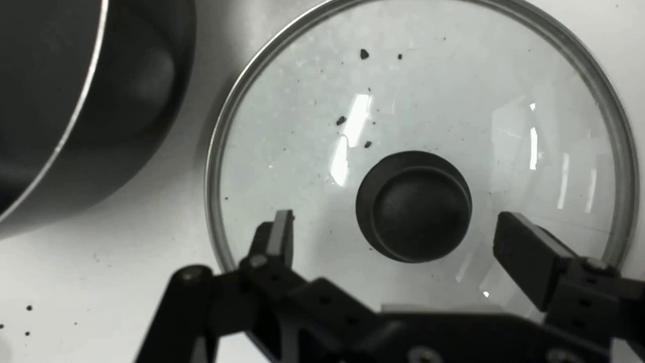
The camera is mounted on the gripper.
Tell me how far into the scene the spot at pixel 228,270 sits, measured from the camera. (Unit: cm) 24.5
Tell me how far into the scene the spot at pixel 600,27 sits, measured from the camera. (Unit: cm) 21.4
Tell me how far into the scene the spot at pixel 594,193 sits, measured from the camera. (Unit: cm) 22.3
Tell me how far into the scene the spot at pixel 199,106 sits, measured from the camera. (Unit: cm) 24.2
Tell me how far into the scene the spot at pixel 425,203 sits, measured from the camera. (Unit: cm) 20.3
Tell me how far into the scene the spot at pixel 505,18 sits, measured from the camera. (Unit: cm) 21.7
